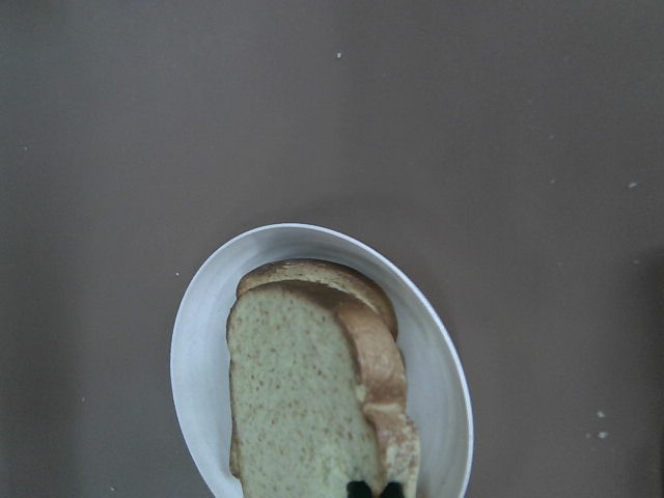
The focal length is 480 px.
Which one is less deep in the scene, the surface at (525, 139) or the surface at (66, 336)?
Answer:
The surface at (525, 139).
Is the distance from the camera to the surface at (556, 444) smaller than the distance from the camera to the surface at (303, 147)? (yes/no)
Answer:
Yes.
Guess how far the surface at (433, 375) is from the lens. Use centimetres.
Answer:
Roughly 25.1 cm.
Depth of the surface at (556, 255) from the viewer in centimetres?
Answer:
Roughly 22.4 cm.
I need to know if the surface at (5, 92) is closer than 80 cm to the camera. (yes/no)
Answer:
Yes.
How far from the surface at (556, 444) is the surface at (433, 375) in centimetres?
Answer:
Roughly 6.5 cm.
